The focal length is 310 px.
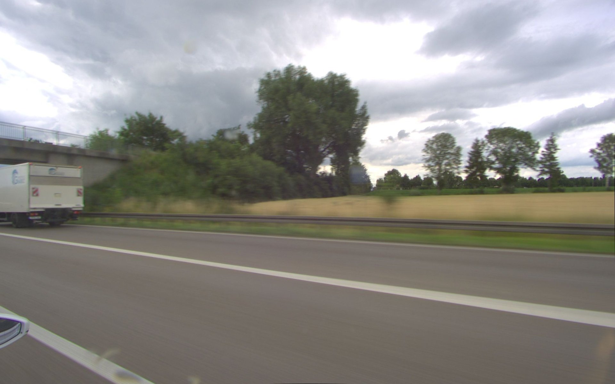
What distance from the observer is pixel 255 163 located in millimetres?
40620

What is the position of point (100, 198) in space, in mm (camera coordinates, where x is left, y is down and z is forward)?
(17693, 38, 26871)

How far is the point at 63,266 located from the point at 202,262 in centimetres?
302

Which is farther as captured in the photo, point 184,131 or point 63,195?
point 184,131

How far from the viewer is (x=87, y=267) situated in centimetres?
698

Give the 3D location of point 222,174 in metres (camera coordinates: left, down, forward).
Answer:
(9.36, -2.51, 34.63)

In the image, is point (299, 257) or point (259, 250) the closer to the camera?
point (299, 257)

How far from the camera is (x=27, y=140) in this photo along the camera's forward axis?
2640cm

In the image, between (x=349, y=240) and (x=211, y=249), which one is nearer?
(x=211, y=249)

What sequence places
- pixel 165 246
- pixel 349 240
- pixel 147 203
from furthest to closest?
pixel 147 203 → pixel 349 240 → pixel 165 246

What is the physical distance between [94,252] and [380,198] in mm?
11997

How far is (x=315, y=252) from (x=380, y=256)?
176cm

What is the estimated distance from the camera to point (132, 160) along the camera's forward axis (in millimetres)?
35123

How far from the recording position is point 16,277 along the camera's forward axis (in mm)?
6002

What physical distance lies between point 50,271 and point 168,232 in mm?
7738

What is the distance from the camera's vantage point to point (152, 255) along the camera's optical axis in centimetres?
838

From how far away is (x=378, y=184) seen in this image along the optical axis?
607 inches

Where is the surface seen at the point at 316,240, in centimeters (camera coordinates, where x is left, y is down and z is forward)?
(-31, 148, 1122)

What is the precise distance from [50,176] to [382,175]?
17449mm

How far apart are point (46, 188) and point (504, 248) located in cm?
2096

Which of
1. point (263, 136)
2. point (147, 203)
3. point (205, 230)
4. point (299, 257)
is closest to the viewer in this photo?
point (299, 257)

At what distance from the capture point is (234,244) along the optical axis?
10484 mm

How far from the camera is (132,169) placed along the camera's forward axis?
33376 mm
